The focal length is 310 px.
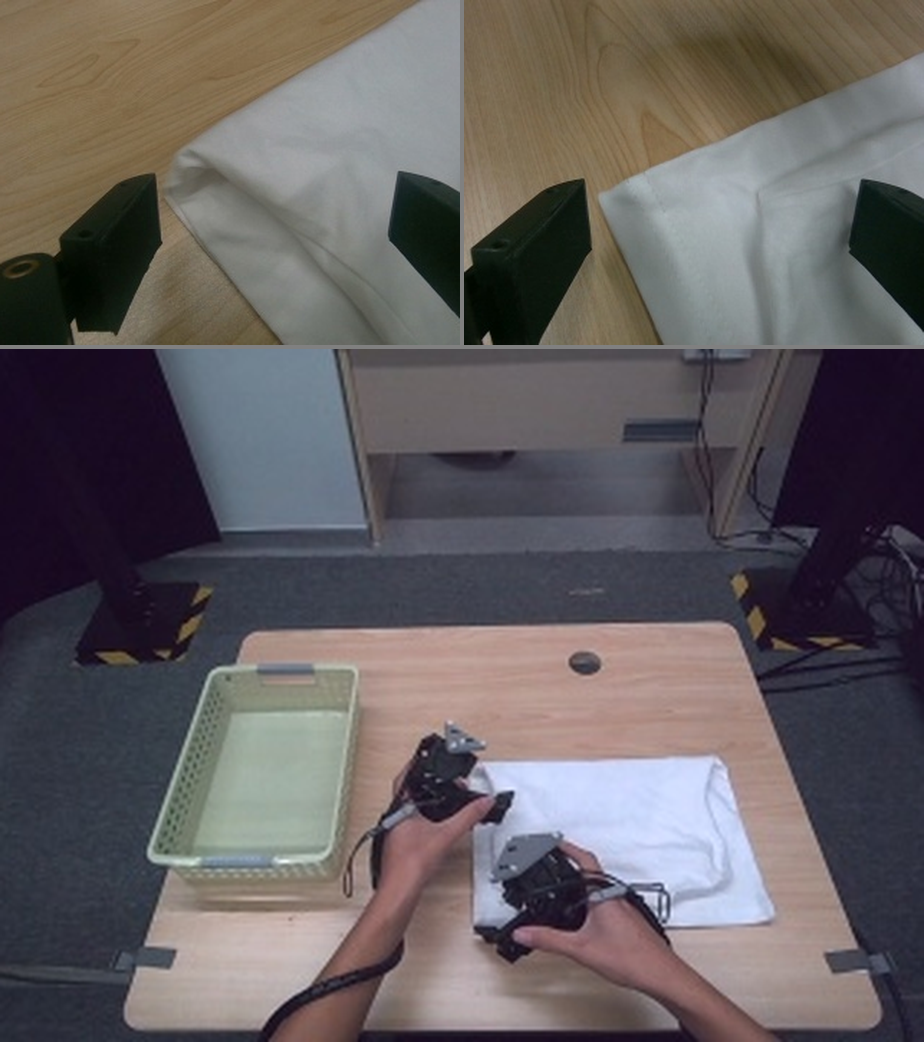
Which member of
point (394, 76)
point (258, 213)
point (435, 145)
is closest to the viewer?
point (258, 213)

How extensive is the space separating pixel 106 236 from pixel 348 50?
170mm

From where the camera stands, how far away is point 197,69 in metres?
0.18

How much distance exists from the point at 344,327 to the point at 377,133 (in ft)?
0.31

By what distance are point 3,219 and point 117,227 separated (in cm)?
9.8

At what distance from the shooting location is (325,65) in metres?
0.17

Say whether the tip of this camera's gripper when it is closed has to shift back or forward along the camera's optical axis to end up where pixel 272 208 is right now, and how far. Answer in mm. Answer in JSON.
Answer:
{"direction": "forward", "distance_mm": 19}

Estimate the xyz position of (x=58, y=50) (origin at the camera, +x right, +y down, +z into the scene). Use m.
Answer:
(-0.099, -0.070, 0.183)

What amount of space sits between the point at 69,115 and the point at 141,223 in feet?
0.35

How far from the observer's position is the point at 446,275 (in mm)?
73

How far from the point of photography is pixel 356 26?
205 millimetres

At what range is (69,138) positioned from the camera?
0.513 feet

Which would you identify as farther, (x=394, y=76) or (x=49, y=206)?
(x=394, y=76)

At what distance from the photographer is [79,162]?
0.494 ft

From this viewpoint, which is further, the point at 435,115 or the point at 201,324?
the point at 435,115

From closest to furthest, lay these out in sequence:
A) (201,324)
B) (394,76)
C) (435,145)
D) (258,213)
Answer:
1. (201,324)
2. (258,213)
3. (435,145)
4. (394,76)

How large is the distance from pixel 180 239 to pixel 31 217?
65 millimetres

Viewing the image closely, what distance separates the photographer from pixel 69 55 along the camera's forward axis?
7.16 inches

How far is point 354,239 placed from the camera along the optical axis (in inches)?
5.21

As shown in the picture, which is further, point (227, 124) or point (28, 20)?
point (28, 20)

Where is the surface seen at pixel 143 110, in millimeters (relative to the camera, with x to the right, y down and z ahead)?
(-46, -33, 166)

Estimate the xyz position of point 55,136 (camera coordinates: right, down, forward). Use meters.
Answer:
(-0.086, -0.018, 0.157)

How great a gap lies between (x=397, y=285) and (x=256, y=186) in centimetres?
7.3

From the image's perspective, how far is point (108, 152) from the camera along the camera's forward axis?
0.503 ft

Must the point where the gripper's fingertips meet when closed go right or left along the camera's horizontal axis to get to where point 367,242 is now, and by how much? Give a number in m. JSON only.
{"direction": "right", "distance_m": 0.046}

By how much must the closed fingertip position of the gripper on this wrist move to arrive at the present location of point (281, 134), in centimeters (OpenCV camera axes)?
(0.9, -2.5, 3.0)

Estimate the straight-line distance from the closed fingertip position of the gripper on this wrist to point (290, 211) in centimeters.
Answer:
2.2
